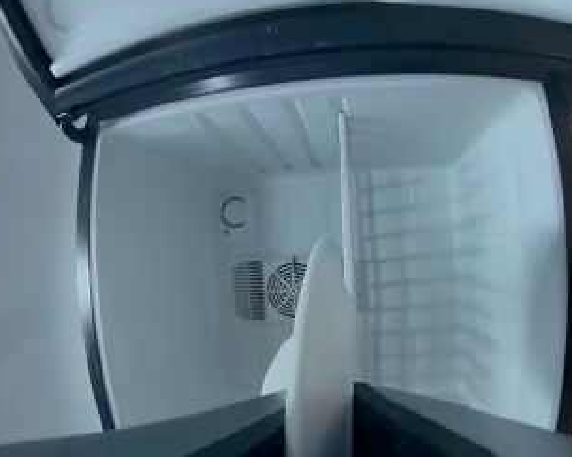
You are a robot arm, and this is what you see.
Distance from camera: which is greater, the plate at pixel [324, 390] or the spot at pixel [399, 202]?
The spot at pixel [399, 202] is deeper.
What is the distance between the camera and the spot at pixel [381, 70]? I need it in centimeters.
It's 19.4 centimeters away.
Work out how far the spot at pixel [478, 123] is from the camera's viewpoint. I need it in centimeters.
Close to 24.2 centimeters.
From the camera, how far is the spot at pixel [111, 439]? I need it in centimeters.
5.6 centimeters, roughly.
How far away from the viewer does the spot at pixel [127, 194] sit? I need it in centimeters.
Around 29.7 centimeters.
